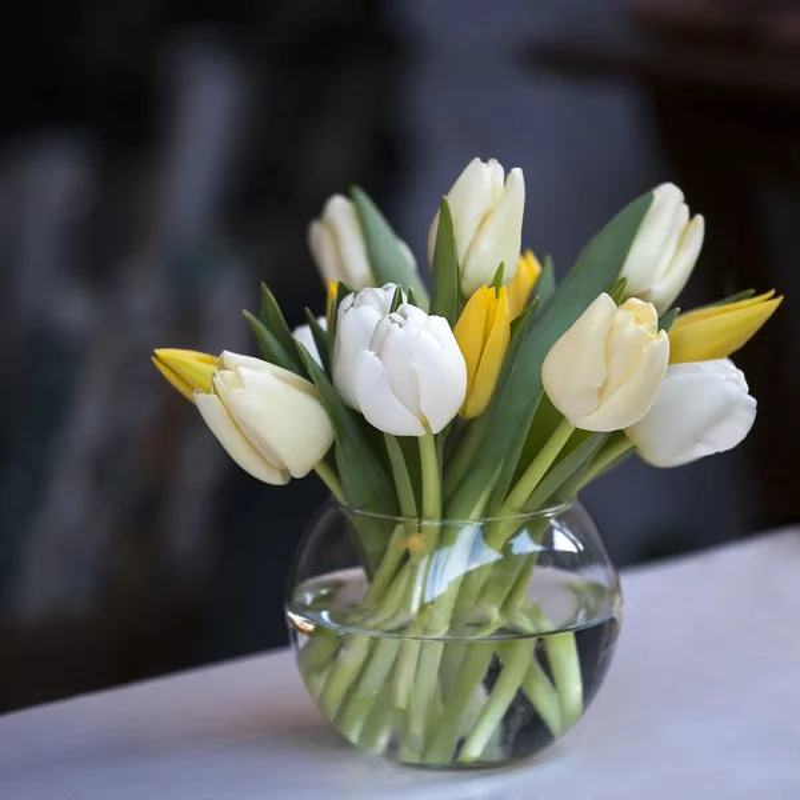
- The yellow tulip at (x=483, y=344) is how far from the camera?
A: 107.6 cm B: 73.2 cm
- B
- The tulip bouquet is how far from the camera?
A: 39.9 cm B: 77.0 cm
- B
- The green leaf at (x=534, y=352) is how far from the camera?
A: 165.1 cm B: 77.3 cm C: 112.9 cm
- B
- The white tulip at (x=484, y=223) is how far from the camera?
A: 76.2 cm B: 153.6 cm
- A
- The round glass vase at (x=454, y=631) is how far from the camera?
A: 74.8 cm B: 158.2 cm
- A
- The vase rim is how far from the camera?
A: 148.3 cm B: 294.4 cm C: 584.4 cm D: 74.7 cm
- D
